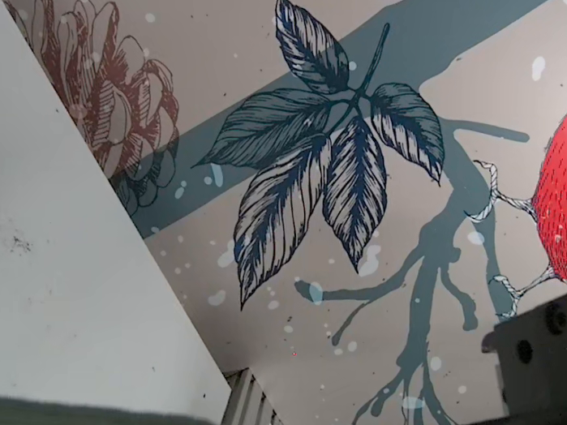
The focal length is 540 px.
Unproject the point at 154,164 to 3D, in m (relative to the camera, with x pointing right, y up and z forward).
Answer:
(-0.164, 0.057, 0.705)

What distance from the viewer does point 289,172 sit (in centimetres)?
68.7

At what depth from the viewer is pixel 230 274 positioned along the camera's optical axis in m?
0.733

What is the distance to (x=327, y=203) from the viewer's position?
69.1cm

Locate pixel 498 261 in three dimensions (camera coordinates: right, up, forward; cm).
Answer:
(27.2, -5.8, 68.4)

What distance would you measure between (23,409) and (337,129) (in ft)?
1.890

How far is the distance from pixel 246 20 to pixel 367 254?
1.007 feet

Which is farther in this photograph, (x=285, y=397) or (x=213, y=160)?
(x=285, y=397)

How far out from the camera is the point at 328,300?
2.386 ft

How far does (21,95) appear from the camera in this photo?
1.822ft

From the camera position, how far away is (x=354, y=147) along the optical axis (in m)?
0.669

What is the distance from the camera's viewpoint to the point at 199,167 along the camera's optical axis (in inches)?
27.53

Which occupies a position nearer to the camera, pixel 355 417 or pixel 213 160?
pixel 213 160

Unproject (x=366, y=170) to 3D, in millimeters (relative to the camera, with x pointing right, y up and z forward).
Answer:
(103, 48, 674)

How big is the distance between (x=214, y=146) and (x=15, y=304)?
32.5cm

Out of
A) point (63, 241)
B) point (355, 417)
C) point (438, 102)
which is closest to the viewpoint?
point (63, 241)

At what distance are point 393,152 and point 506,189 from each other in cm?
14.3

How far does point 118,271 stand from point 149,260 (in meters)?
0.074

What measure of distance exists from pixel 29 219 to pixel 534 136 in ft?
1.797

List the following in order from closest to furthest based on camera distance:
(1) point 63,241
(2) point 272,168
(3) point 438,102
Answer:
(1) point 63,241
(3) point 438,102
(2) point 272,168

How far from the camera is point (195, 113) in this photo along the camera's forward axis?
68.1cm

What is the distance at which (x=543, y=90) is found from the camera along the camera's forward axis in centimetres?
62.5

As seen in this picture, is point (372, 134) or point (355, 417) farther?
point (355, 417)
